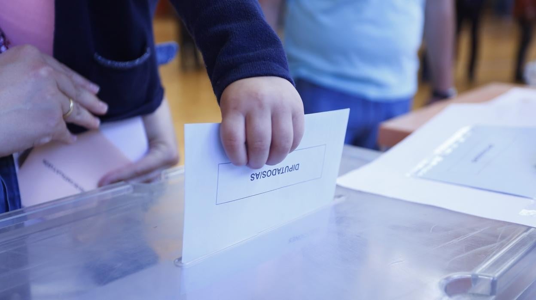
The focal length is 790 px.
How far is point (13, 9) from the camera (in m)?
0.76
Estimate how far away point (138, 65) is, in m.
0.80
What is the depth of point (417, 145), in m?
0.86
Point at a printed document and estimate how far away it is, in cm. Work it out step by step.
Location: (255, 191)
Edges: (185, 217), (342, 144)
Apparent size = sqrt((342 - 185)^2 + (217 - 144)^2) = 173 px
Real size ≈ 14.3 cm
Depth = focal length * real size / apparent size = 790 * 14.3 / 173 = 65.3 cm
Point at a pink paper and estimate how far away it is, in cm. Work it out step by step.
Location: (67, 168)
Edges: (19, 187), (118, 149)
Apparent size = sqrt((118 - 19)^2 + (187 - 149)^2) = 106 px
Real size ≈ 10.8 cm
Depth = focal length * real size / apparent size = 790 * 10.8 / 106 = 80.5 cm
